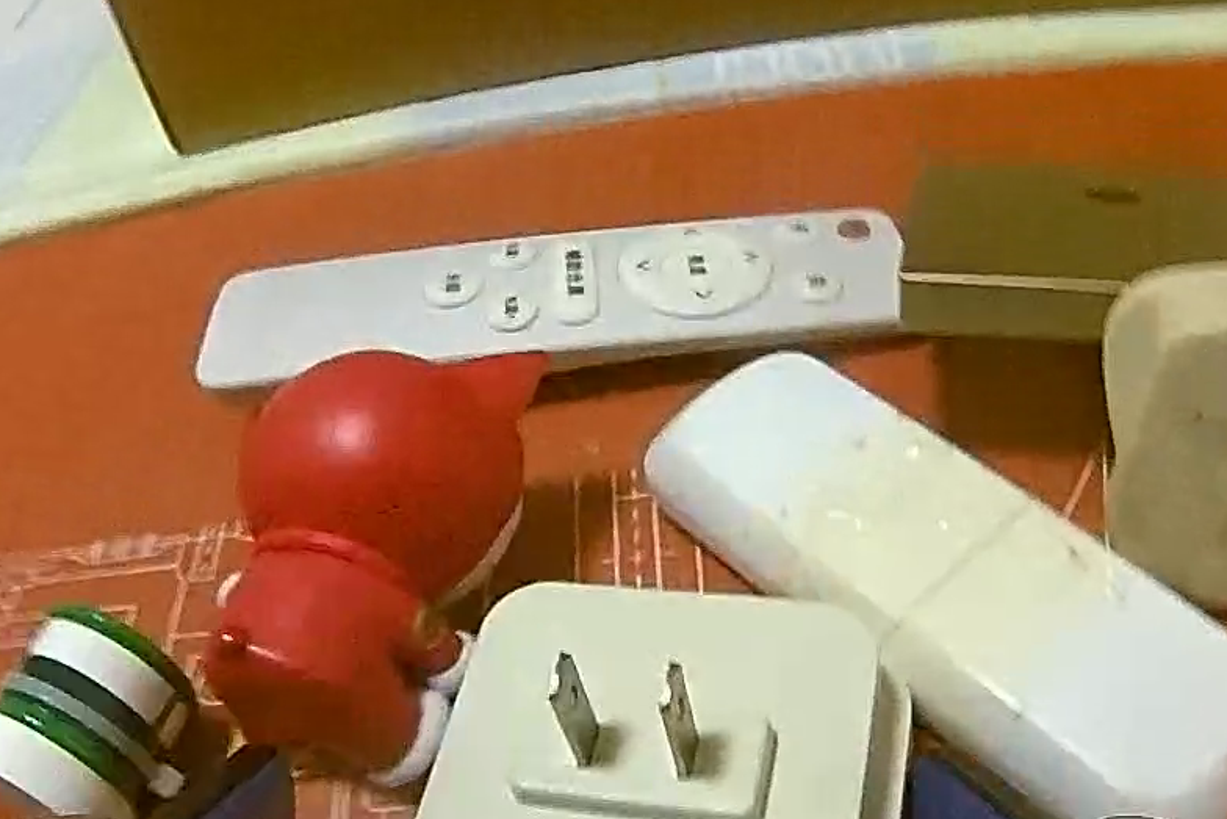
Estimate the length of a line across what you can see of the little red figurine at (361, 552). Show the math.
True span ~ 3.7 cm
Endpoints: (246, 532), (478, 573)
Span in the image = sqrt((478 - 246)**2 + (573 - 532)**2) = 236 px
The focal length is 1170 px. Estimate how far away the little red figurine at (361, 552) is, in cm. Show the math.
Depth = focal length * true span / span in the image = 1170 * 3.7 / 236 = 18.3 cm
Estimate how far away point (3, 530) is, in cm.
23.4
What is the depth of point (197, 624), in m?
0.206
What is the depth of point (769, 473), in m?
0.185
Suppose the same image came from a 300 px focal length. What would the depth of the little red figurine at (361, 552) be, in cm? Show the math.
Depth = focal length * true span / span in the image = 300 * 3.7 / 236 = 4.7 cm
